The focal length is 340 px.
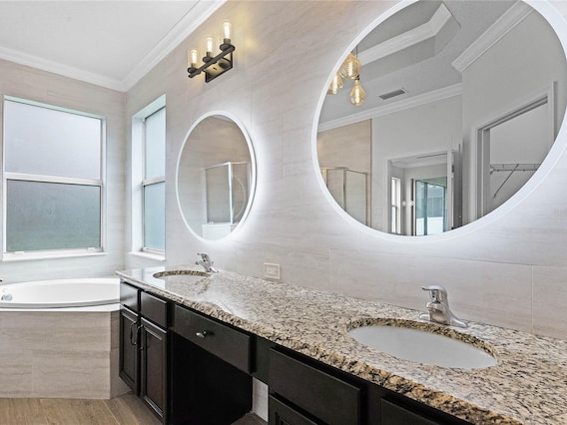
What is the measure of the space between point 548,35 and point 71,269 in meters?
3.93

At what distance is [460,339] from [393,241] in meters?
0.45

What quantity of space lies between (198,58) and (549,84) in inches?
86.1

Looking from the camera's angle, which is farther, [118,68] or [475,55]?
[118,68]

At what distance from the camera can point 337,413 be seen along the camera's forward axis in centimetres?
91

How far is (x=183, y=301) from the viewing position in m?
1.51

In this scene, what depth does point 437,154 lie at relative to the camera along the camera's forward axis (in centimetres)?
128

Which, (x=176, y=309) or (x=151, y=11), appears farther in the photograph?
(x=151, y=11)

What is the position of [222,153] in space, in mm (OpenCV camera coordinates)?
(-423, -407, 2321)

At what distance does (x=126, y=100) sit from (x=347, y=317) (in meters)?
3.63

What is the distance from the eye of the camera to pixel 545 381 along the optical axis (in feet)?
2.47

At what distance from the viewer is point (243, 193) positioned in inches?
84.7

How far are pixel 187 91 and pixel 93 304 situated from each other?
1.77 metres

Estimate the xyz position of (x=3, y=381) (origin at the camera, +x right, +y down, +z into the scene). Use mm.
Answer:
(-1907, 1152, 2246)

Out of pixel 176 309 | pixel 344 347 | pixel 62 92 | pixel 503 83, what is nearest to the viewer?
pixel 344 347

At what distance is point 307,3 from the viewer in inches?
68.6

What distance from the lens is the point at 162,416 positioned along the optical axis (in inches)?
70.0

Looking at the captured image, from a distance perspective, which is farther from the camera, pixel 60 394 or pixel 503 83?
pixel 60 394

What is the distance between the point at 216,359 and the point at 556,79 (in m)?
1.92

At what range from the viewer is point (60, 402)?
2213mm

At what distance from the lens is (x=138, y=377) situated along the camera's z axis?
201 cm

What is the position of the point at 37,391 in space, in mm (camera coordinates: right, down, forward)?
(-1677, 1221, 2257)

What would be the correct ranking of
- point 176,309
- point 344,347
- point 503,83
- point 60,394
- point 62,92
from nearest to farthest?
point 344,347 → point 503,83 → point 176,309 → point 60,394 → point 62,92
